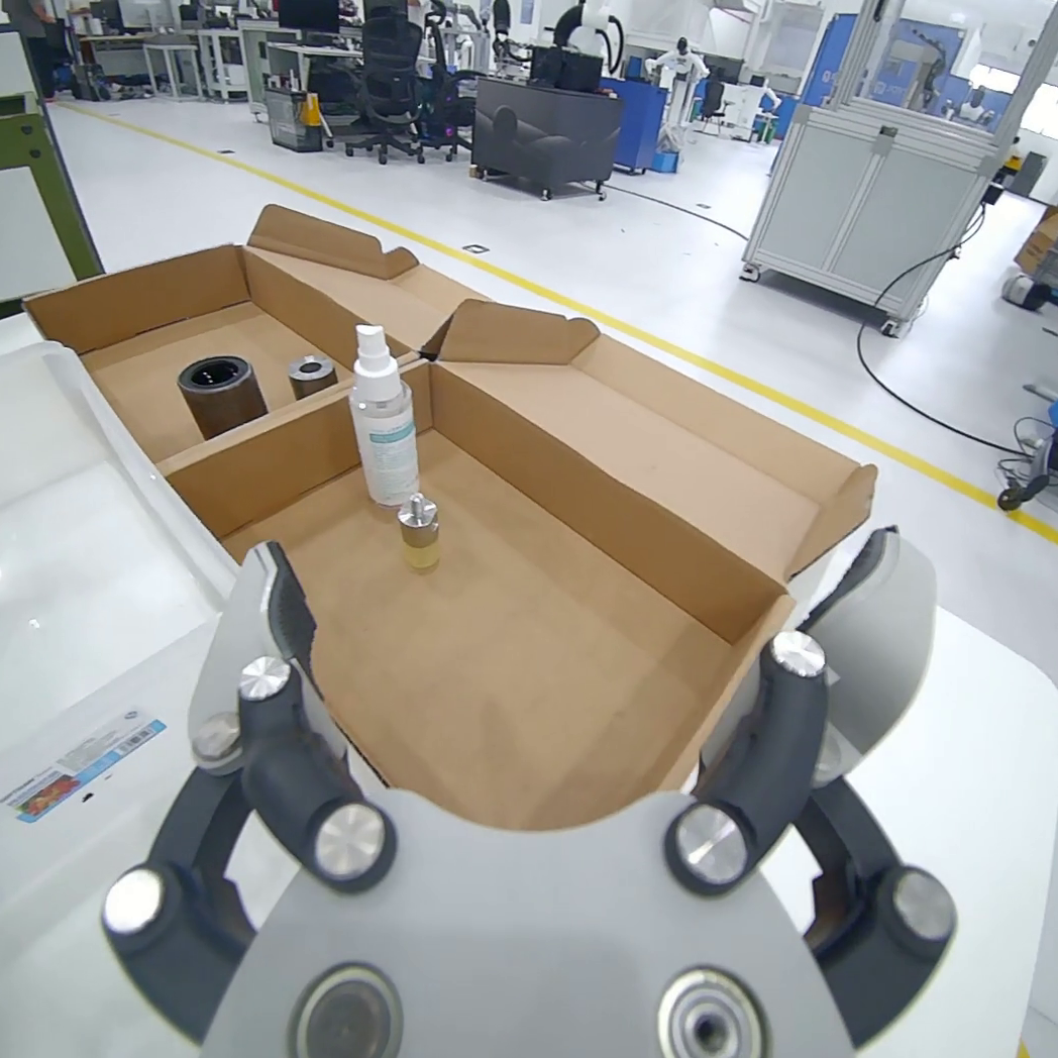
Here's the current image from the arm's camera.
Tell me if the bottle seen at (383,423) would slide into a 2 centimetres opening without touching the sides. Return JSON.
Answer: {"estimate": false}
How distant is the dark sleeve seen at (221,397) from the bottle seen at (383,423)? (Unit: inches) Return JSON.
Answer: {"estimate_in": 5.3}
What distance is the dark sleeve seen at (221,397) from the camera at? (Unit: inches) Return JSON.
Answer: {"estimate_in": 13.6}
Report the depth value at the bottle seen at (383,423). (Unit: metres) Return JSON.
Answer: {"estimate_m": 0.316}
